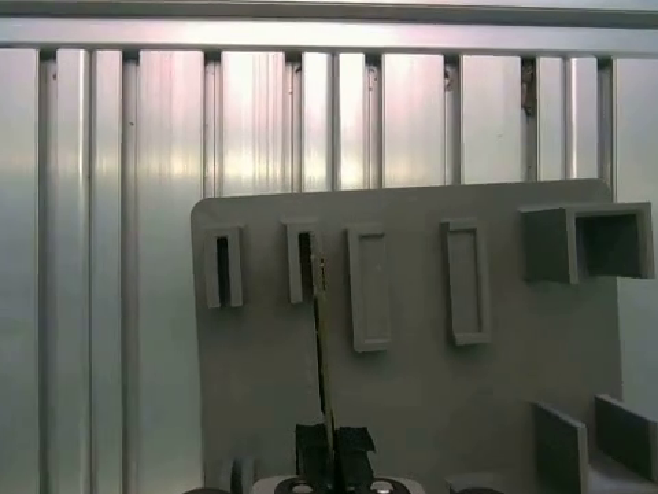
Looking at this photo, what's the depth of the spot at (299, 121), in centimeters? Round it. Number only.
27
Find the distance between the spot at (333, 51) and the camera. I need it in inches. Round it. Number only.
11
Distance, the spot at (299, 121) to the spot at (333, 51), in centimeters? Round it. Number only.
4
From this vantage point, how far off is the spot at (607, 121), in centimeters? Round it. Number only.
29
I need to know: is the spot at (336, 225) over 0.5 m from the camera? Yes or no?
no
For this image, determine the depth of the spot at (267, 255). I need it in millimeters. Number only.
257
